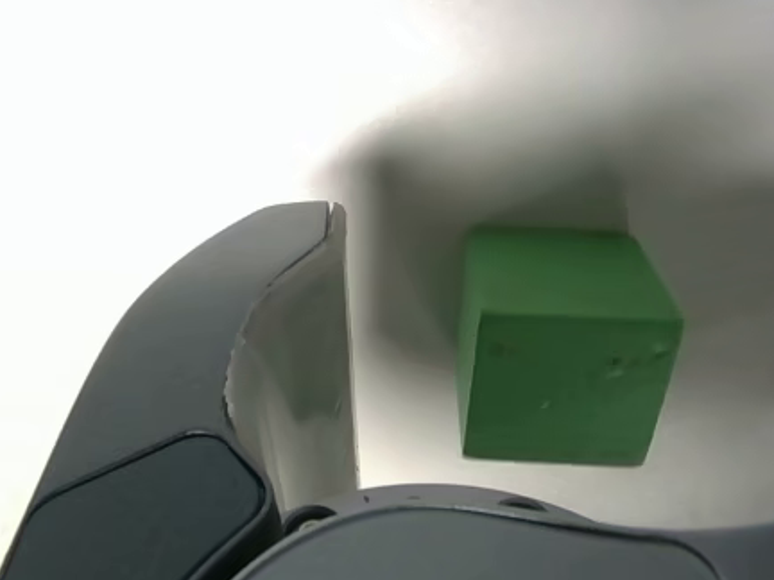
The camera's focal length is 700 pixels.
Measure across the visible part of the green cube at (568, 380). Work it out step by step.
Actual span: about 5.5 cm
Opposite edges: (564, 462), (576, 229)
Span in the image = sqrt((576 - 564)^2 + (462 - 229)^2) = 233 px
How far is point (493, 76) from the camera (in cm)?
15.6
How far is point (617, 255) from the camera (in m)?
0.162
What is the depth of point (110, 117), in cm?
17.0
